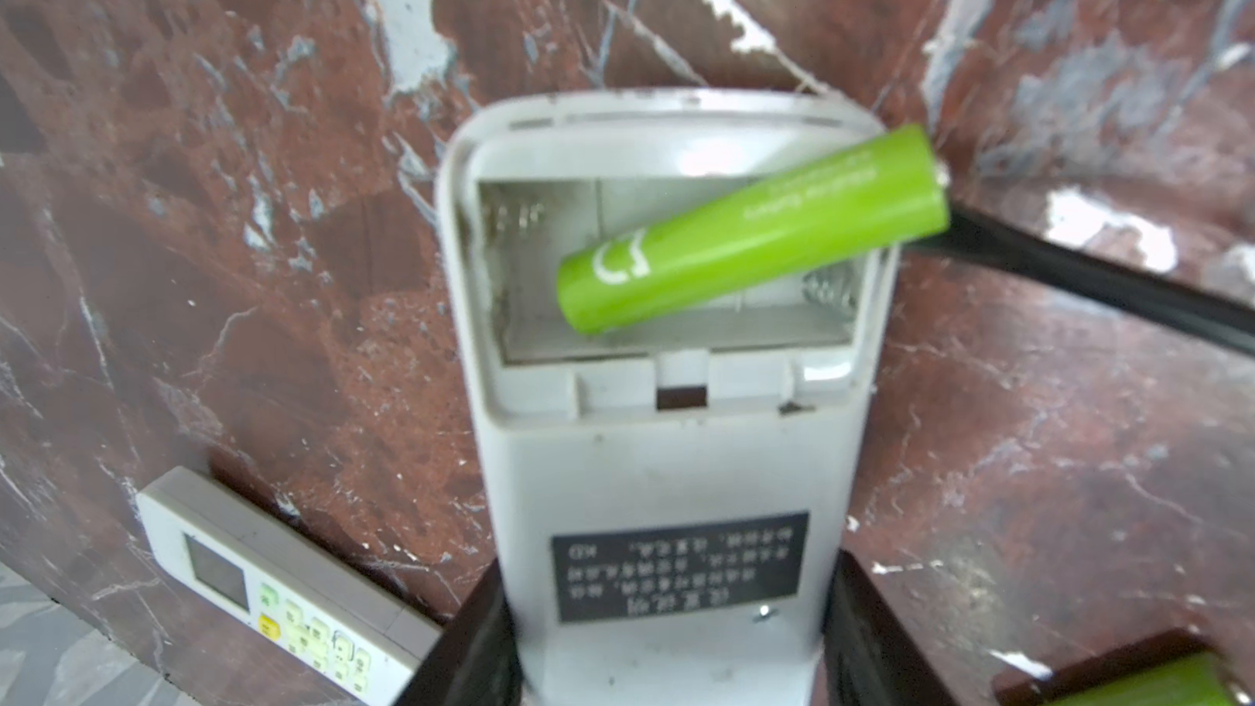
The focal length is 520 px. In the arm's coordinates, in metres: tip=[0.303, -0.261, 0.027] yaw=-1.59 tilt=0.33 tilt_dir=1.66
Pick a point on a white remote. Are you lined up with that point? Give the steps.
White remote: pixel (222, 546)
Spot straight below the gripper: (677, 589)
Offset right in the picture ≈ -0.160 m
Offset up in the picture ≈ -0.063 m, after correcting for the viewing angle (in raw pixels, the point is above the landing spot)
Picture right, in the arm's axes = (cos(yaw), sin(yaw)) = (cos(-1.59), sin(-1.59)) = (-0.019, -1.000)
Picture up, in the arm's axes = (-sin(yaw), cos(yaw)) = (1.000, -0.019)
Move = offset right * picture right + offset up * picture up = -0.160 * (-0.019, -1.000) + (-0.063) * (1.000, -0.019) = (-0.060, 0.161) m
Goal = tip + move = (0.303, -0.261) + (-0.060, 0.161) = (0.243, -0.100) m
Length of the move = sqrt((-0.060)^2 + 0.161^2) = 0.172 m
Lined up (within 0.02 m)? 0.172 >= 0.02, so no
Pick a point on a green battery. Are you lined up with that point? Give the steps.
Green battery: pixel (862, 200)
Spot straight below the gripper: (677, 589)
Offset right in the picture ≈ 0.021 m
Offset up in the picture ≈ 0.072 m
Picture right, in the arm's axes = (cos(yaw), sin(yaw)) = (cos(-1.59), sin(-1.59)) = (-0.019, -1.000)
Picture up, in the arm's axes = (-sin(yaw), cos(yaw)) = (1.000, -0.019)
Move = offset right * picture right + offset up * picture up = 0.021 * (-0.019, -1.000) + 0.072 * (1.000, -0.019) = (0.072, -0.022) m
Goal = tip + move = (0.303, -0.261) + (0.072, -0.022) = (0.375, -0.283) m
Length of the move = sqrt(0.072^2 + (-0.022)^2) = 0.075 m
Lined up (within 0.02 m)? 0.075 >= 0.02, so no
